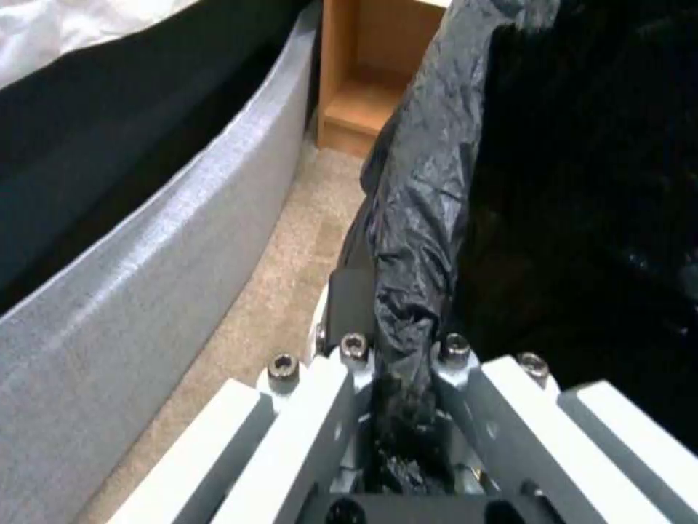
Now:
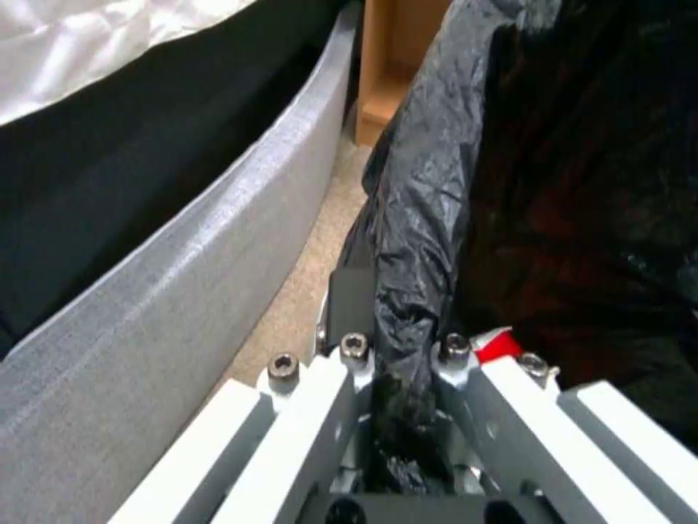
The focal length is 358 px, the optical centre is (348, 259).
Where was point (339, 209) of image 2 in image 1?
[299, 215]
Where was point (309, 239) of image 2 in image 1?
[267, 247]
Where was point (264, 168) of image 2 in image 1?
[210, 178]
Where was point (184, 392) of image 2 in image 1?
[123, 418]
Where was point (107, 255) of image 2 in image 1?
[22, 280]
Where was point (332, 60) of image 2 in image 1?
[289, 64]
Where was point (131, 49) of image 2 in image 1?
[34, 56]
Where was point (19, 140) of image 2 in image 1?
out of view
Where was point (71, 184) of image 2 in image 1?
out of view
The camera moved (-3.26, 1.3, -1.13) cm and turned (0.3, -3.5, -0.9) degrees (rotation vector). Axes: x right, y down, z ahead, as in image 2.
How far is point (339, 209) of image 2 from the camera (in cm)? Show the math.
Match in image 1: (299, 215)
Lens distortion: small, but non-square pixels can throw off triangulation
Depth by eye ≈ 70.9 cm
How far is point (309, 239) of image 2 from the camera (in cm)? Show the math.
Match in image 1: (267, 247)
Lens distortion: small
Without the rotation = (267, 247) rotated by (-0.3, 3.5, 0.9) degrees = (290, 248)
Disparity in x = 290 - 309 = -19 px
Pixels from centre = 290 - 348 = -58 px
Depth = (focal length × move right - pixels from centre × move ahead) / disparity = (358 × (-3.26) - (-58) × (-1.13)) / (-19) = (-1167.08 - 65.54) / (-19) = -1232.62 / (-19) = 64.9 cm
